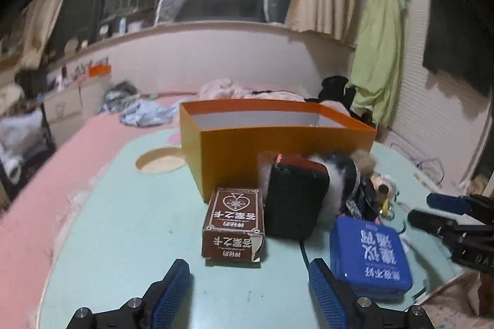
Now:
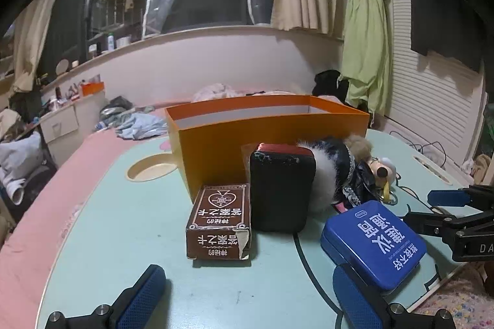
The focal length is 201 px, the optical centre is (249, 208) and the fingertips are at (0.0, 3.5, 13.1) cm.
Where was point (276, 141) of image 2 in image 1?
[290, 151]
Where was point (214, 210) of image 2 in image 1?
[229, 213]
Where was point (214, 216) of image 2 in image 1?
[230, 218]
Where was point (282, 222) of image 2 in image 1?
[292, 230]
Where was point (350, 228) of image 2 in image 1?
[350, 239]
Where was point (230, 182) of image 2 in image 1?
[242, 186]
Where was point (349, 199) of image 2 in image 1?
[351, 212]
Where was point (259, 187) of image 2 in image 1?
[275, 197]
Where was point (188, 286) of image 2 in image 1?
[202, 283]
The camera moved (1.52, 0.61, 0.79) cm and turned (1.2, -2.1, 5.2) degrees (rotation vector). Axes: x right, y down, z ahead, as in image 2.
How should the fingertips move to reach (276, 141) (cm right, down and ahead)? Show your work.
Same point in image 1: (290, 151)
Lens distortion: small
With the camera's turn undone = (290, 151) rotated by (-1.2, 2.1, -5.2) degrees = (292, 151)
Shift in x = 292 − 276 = 16 px
Pixels from centre = 292 − 249 = 43 px
Depth = (focal length × move right − pixels from centre × move ahead) / shift = (201 × 1.52 − 43 × 0.79) / 16 = (305.52 − 33.97) / 16 = 271.55 / 16 = 17.0 cm
Right of the camera ≈ 2.4 cm
Down from the camera ≈ -5.9 cm
From the fingertips = (right, down, depth) − fingertips = (2.4, -5.9, 17.0) − (0.0, 3.5, 13.1) = (2.4, -9.4, 3.9) cm
Between the fingers? no
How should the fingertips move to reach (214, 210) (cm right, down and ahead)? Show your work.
Same point in image 1: (229, 213)
Lens distortion: small
With the camera's turn undone = (229, 213) rotated by (-1.2, 2.1, -5.2) degrees = (237, 219)
Shift in x = 237 − 214 = 23 px
Pixels from centre = 237 − 249 = -12 px
Depth = (focal length × move right − pixels from centre × move ahead) / shift = (201 × 1.52 − (-12) × 0.79) / 23 = (305.52 − (-9.48)) / 23 = 315 / 23 = 13.7 cm
Right of the camera = (x − centre x) × depth / focal length = (214 − 249) × 13.7 / 201 = -2.4 cm
Down from the camera = (y − centre y) × depth / focal length = (210 − 208) × 13.7 / 201 = 0.1 cm
From the fingertips = (right, down, depth) − fingertips = (-2.4, 0.1, 13.7) − (0.0, 3.5, 13.1) = (-2.4, -3.4, 0.6) cm
Between the fingers? no
